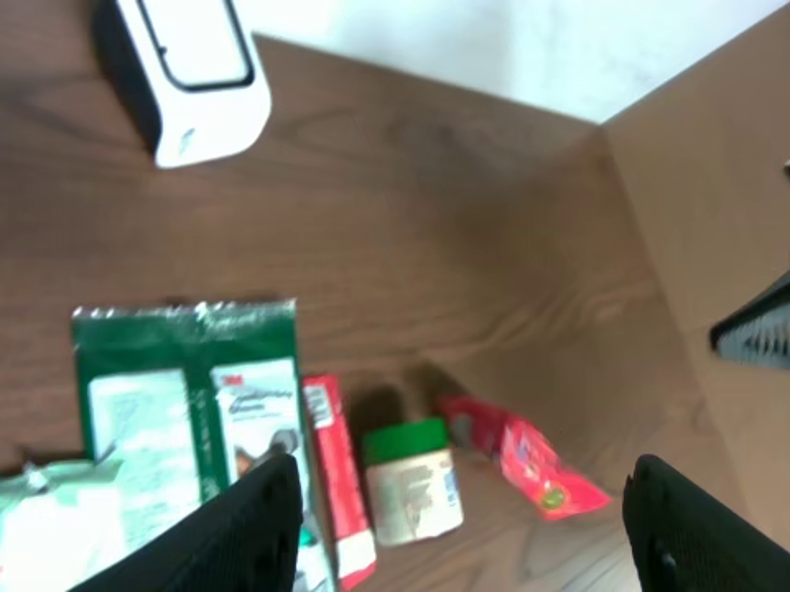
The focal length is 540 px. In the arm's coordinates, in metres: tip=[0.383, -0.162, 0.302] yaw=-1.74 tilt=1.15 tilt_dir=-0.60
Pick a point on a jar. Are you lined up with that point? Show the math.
Jar: at (413, 490)
Spot straight below the gripper: (84, 556)
Error right in the picture ≈ 0.185 m
Error up in the picture ≈ 0.051 m
Picture right, in the arm's axes = (cos(yaw), sin(yaw)) = (cos(-1.74), sin(-1.74)) = (-0.168, -0.986)
Picture up, in the arm's axes = (-sin(yaw), cos(yaw)) = (0.986, -0.168)
Move = error right × picture right + error up × picture up = 0.185 × (-0.168, -0.986) + 0.051 × (0.986, -0.168) = (0.019, -0.191) m
New position = tip + move = (0.383, -0.162) + (0.019, -0.191) = (0.402, -0.353) m
Length of the move = √(0.019² + (-0.191)²) = 0.192 m
Lined up (within 0.02 m)? 0.192 ≥ 0.02, so no
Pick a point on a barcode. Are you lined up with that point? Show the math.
Barcode: at (315, 392)
Spot straight below the gripper: (84, 556)
Error right in the picture ≈ 0.123 m
Error up in the picture ≈ 0.123 m
Picture right, in the arm's axes = (cos(yaw), sin(yaw)) = (cos(-1.74), sin(-1.74)) = (-0.168, -0.986)
Picture up, in the arm's axes = (-sin(yaw), cos(yaw)) = (0.986, -0.168)
Move = error right × picture right + error up × picture up = 0.123 × (-0.168, -0.986) + 0.123 × (0.986, -0.168) = (0.101, -0.142) m
New position = tip + move = (0.383, -0.162) + (0.101, -0.142) = (0.484, -0.304) m
Length of the move = √(0.101² + (-0.142)²) = 0.174 m
Lined up (within 0.02 m)? 0.174 ≥ 0.02, so no
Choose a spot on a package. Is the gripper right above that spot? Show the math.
Package: at (186, 369)
Spot straight below the gripper: (84, 556)
Error right in the picture ≈ 0.027 m
Error up in the picture ≈ 0.114 m
Picture right, in the arm's axes = (cos(yaw), sin(yaw)) = (cos(-1.74), sin(-1.74)) = (-0.168, -0.986)
Picture up, in the arm's axes = (-sin(yaw), cos(yaw)) = (0.986, -0.168)
Move = error right × picture right + error up × picture up = 0.027 × (-0.168, -0.986) + 0.114 × (0.986, -0.168) = (0.108, -0.046) m
New position = tip + move = (0.383, -0.162) + (0.108, -0.046) = (0.491, -0.208) m
Length of the move = √(0.108² + (-0.046)²) = 0.117 m
Lined up (within 0.02 m)? 0.117 ≥ 0.02, so no
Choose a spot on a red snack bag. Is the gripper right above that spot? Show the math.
Red snack bag: at (486, 428)
Spot straight below the gripper: (84, 556)
Error right in the picture ≈ 0.255 m
Error up in the picture ≈ 0.110 m
Picture right, in the arm's axes = (cos(yaw), sin(yaw)) = (cos(-1.74), sin(-1.74)) = (-0.168, -0.986)
Picture up, in the arm's axes = (-sin(yaw), cos(yaw)) = (0.986, -0.168)
Move = error right × picture right + error up × picture up = 0.255 × (-0.168, -0.986) + 0.110 × (0.986, -0.168) = (0.066, -0.270) m
New position = tip + move = (0.383, -0.162) + (0.066, -0.270) = (0.449, -0.432) m
Length of the move = √(0.066² + (-0.270)²) = 0.278 m
Lined up (within 0.02 m)? 0.278 ≥ 0.02, so no
